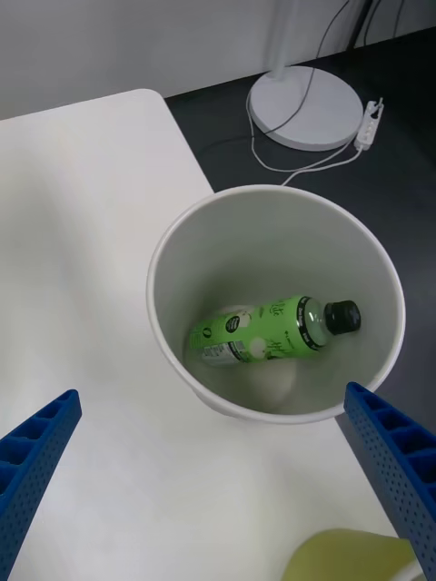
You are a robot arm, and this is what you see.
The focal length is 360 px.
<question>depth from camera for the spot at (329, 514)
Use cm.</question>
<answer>42.2 cm</answer>
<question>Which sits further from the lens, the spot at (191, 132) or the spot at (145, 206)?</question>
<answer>the spot at (191, 132)</answer>
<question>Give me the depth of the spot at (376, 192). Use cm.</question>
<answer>161.6 cm</answer>
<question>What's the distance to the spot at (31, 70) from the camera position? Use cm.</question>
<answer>139.6 cm</answer>
